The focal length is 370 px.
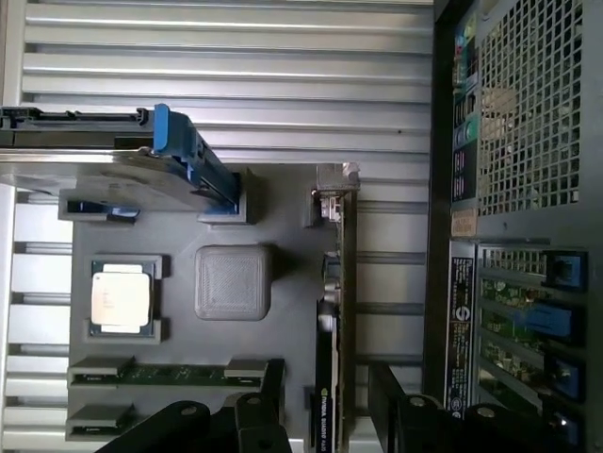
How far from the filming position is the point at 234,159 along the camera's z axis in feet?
0.96

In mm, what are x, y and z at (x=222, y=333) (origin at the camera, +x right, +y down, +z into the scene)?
(-59, 78, 281)

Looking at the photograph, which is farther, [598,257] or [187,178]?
[187,178]

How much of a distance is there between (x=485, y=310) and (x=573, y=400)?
12.1cm

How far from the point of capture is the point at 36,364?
0.29 metres

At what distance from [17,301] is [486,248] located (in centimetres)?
35.8

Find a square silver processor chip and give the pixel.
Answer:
(121, 297)

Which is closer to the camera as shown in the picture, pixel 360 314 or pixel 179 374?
pixel 179 374

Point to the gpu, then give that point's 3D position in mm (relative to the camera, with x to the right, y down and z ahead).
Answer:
[335, 283], at (20, 30, 210)

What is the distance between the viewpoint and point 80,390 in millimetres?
273

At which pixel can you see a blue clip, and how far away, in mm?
(163,131), 124 mm

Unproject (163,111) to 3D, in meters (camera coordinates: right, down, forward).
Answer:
(-0.046, -0.040, 0.124)

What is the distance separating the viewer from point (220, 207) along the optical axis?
0.827 feet

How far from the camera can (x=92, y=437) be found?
25.3cm

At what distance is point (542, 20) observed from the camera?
0.17 m

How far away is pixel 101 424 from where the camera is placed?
0.25 metres

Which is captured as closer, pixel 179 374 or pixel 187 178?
pixel 187 178

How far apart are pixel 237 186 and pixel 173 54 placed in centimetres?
13.6

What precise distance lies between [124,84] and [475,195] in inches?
10.87

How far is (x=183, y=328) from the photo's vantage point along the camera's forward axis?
0.28 m
